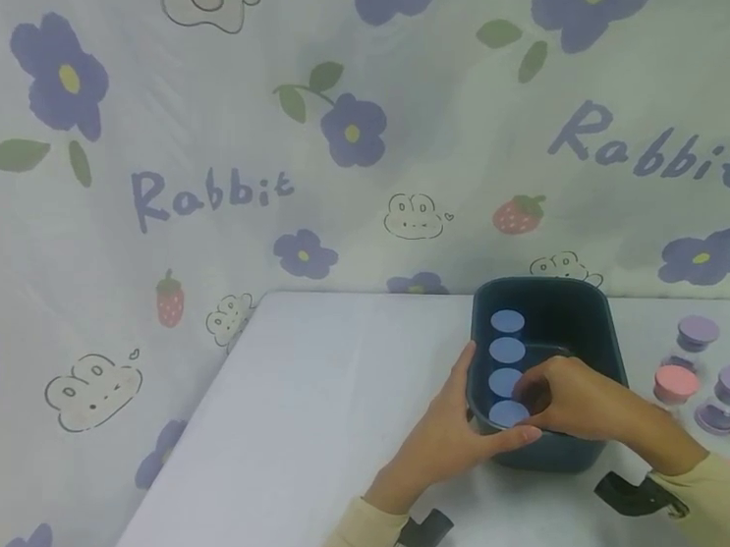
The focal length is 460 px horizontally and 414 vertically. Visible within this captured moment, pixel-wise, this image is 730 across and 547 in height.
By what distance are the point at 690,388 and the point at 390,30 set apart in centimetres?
54.9

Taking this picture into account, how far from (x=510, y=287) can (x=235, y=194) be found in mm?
417

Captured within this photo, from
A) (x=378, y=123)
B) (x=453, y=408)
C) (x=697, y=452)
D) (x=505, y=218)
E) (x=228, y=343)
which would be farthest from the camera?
(x=228, y=343)

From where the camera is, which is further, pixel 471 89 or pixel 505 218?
pixel 505 218

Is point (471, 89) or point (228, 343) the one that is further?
point (228, 343)

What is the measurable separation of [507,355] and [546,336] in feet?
0.304

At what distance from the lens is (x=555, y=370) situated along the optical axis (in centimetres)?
42.6

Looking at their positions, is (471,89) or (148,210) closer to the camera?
(471,89)

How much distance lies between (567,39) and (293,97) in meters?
0.333

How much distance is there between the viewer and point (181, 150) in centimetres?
60.2

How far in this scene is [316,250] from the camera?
79.4 centimetres

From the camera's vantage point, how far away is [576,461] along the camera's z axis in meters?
0.491

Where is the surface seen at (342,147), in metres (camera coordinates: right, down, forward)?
(-0.029, -0.191, 0.631)

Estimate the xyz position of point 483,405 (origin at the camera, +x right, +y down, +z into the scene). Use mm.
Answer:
(132, 164, 501)

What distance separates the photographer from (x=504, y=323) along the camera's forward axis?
58.3 centimetres

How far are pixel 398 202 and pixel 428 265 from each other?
0.466ft

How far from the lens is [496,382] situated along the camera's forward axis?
1.690 feet

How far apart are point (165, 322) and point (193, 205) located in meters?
0.180

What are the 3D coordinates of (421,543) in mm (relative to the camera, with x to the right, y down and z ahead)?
(54, 291, 437)

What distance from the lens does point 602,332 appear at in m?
0.532

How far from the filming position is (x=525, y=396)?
48.1 centimetres

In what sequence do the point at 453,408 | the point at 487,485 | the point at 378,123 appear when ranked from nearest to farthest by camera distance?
the point at 453,408 → the point at 487,485 → the point at 378,123

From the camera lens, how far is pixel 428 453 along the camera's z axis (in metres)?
0.430
